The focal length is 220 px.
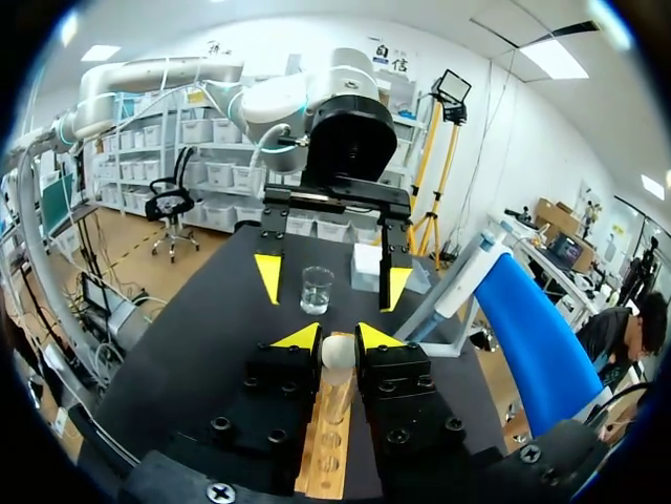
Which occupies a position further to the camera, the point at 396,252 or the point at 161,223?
the point at 161,223

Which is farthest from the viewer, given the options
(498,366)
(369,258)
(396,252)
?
(498,366)

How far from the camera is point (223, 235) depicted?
2.11 m

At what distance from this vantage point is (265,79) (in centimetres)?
141.6

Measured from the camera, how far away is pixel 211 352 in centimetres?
30.7

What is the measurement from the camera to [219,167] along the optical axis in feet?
5.64

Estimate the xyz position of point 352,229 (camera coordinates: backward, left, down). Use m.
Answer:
(-2.112, -0.124, -0.150)

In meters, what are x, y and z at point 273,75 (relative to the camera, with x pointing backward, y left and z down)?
(-1.414, 0.568, -1.446)

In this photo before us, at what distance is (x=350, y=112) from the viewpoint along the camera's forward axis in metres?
0.13

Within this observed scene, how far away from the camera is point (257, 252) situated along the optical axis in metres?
0.16

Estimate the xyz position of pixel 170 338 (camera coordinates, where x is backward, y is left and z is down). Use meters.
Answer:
(-0.297, 0.318, 0.175)

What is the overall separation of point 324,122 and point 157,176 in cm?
270.9

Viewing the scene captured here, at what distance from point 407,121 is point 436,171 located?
32.27 inches

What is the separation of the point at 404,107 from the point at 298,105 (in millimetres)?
2133

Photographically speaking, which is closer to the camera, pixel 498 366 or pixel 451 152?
pixel 498 366

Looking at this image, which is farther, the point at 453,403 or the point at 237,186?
the point at 237,186

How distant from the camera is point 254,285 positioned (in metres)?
0.49

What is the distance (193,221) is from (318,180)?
7.960ft

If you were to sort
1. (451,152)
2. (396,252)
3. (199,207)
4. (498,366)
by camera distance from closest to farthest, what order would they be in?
(396,252)
(498,366)
(451,152)
(199,207)

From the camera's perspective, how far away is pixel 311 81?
0.787ft

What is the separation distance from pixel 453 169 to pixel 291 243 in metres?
2.15

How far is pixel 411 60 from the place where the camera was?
1622 mm

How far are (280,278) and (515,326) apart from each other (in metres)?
0.23
